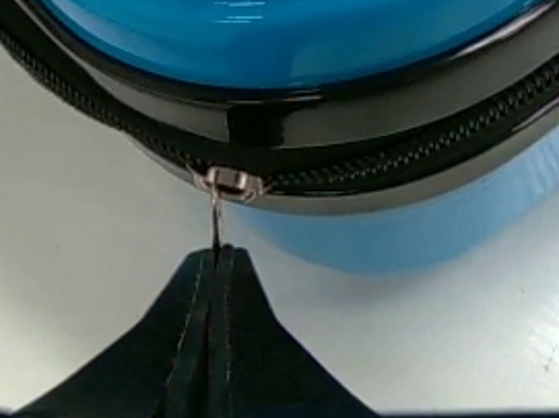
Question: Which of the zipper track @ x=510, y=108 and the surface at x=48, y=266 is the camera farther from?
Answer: the surface at x=48, y=266

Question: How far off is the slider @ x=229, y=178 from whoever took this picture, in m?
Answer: 0.15 meters

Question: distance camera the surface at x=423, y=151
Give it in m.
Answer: 0.15 meters

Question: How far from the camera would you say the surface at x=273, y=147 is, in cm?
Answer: 14 centimeters

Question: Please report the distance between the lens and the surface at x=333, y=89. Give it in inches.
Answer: 5 inches

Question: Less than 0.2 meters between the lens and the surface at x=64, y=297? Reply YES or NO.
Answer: NO

